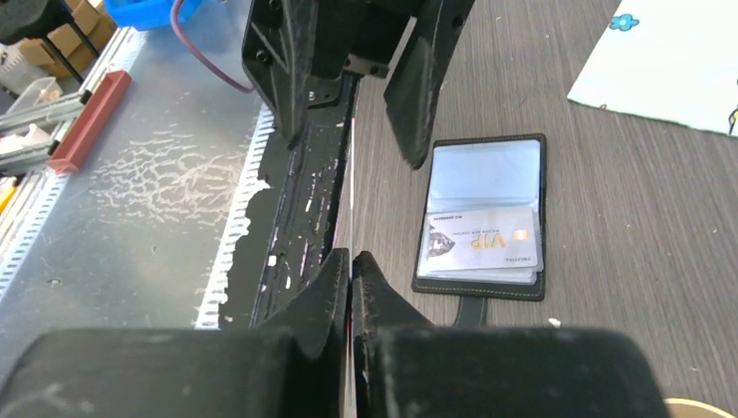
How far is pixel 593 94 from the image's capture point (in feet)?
1.328

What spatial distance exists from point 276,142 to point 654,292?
0.405m

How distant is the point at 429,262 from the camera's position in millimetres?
365

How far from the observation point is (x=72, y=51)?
8.070 ft

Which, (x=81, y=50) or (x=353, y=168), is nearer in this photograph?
(x=353, y=168)

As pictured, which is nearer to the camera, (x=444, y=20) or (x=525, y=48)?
(x=444, y=20)

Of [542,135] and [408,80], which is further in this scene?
[542,135]

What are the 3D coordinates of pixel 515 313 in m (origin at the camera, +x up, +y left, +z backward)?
(-0.079, -0.110, -0.328)

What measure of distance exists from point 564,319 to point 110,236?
0.525 meters

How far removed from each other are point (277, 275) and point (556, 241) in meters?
0.254

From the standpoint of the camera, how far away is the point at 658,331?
29.1 cm

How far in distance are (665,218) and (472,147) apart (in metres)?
0.163

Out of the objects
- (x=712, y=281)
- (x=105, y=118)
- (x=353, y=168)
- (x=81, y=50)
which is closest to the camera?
(x=712, y=281)

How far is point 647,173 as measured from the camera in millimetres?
350

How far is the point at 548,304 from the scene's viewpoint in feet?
1.062

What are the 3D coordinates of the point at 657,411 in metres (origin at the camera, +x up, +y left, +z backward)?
(-0.014, -0.021, -0.031)

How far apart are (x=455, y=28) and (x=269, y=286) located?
29.1 cm

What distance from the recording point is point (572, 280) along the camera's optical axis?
327 mm

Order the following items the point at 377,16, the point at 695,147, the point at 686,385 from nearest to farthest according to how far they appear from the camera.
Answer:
the point at 377,16 < the point at 686,385 < the point at 695,147

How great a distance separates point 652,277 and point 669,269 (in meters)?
0.013

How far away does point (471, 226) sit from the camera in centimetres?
36.8

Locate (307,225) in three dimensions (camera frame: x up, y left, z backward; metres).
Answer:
(-0.017, 0.064, -0.442)

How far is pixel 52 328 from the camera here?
486 mm
